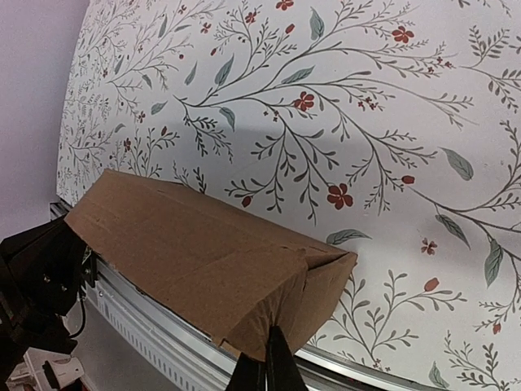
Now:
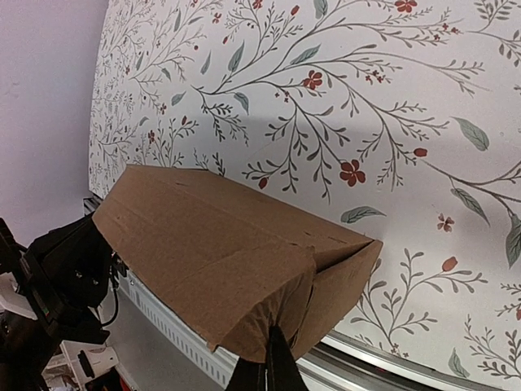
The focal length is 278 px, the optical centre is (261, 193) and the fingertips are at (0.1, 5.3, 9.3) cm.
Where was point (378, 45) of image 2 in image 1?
[372, 72]
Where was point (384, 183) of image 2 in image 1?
[371, 208]
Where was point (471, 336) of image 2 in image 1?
[451, 349]
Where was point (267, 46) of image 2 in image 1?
[258, 62]
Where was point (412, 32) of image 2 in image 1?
[407, 63]
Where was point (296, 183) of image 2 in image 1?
[282, 203]
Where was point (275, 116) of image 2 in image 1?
[263, 134]
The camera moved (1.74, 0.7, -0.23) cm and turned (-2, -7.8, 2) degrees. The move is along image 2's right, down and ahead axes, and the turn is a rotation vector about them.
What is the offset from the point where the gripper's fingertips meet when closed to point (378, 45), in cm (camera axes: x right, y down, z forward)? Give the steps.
Same point in image 1: (372, 72)
Lens distortion: too large to triangulate
Depth ≈ 15.4 cm
Right of the camera ≈ 7.7 cm
Down from the camera ≈ -9.8 cm
Offset = (right, down, depth) − fingertips = (7.7, -9.8, 15.4) − (0.1, 5.3, 9.3) = (7.6, -15.1, 6.1) cm
Between the fingers? no
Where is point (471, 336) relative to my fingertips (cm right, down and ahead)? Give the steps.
Same point in image 1: (451, 349)
Lens distortion: noticeable, but triangulation still works here
Without the rotation = (451, 349) rotated by (2, 7.8, -2) degrees = (514, 345)
Parallax in x = 514 − 471 = 43 px
Pixels from centre = 514 − 261 = 253 px
Depth = (focal length × move right − pixels from centre × move ahead) ÷ parallax = (278 × 1.74 − 253 × (-0.23)) ÷ 43 = (483.72 − (-58.19)) ÷ 43 = 541.91 ÷ 43 = 12.6 cm
Right of the camera ≈ 13.5 cm
Down from the camera ≈ 9.1 cm
Offset = (right, down, depth) − fingertips = (13.5, 9.1, 12.6) − (0.1, 5.3, 9.3) = (13.4, 3.8, 3.3) cm
Between the fingers? no
